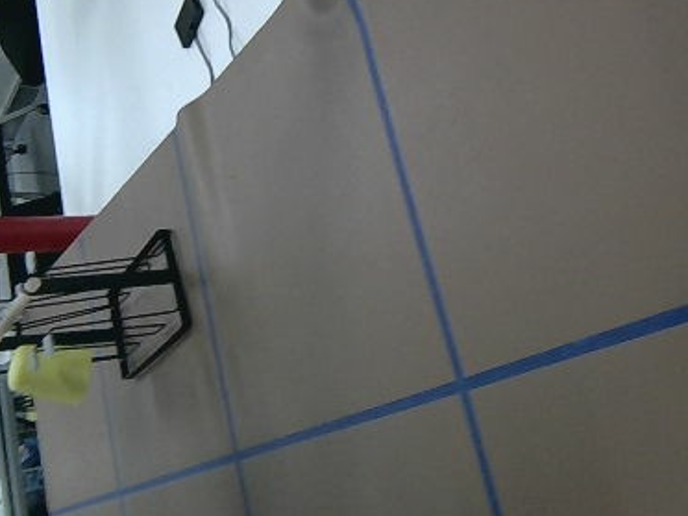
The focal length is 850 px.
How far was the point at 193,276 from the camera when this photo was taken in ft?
3.366

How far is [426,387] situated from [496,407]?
80mm

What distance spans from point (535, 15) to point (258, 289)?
0.449m

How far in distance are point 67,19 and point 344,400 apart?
1251mm

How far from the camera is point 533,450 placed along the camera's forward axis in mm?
586

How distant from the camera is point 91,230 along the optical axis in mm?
1323

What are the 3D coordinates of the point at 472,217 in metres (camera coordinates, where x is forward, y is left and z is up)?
(0.621, -0.094, 0.030)

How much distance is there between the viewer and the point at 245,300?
3.027ft

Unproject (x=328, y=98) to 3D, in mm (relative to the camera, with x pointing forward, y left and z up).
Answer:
(767, 14, 144)

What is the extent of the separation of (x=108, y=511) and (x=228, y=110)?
2.324 feet

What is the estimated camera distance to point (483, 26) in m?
0.598

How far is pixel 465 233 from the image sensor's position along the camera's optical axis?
0.628 m

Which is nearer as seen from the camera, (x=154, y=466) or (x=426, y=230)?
(x=426, y=230)

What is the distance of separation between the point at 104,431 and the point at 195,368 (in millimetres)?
355

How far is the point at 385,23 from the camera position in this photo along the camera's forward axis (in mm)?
690

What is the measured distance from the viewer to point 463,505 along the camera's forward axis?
2.134 feet

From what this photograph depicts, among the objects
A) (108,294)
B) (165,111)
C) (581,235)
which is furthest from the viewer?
(165,111)

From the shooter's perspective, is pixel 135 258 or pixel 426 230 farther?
pixel 135 258

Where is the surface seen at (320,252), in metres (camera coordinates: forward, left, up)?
(0.792, 0.021, 0.005)

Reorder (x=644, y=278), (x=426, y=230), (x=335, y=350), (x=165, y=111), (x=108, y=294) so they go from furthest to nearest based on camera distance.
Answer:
1. (x=165, y=111)
2. (x=108, y=294)
3. (x=335, y=350)
4. (x=426, y=230)
5. (x=644, y=278)

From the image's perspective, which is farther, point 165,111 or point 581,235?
point 165,111

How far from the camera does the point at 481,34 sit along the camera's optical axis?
0.599m

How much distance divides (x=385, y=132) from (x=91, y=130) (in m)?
1.054
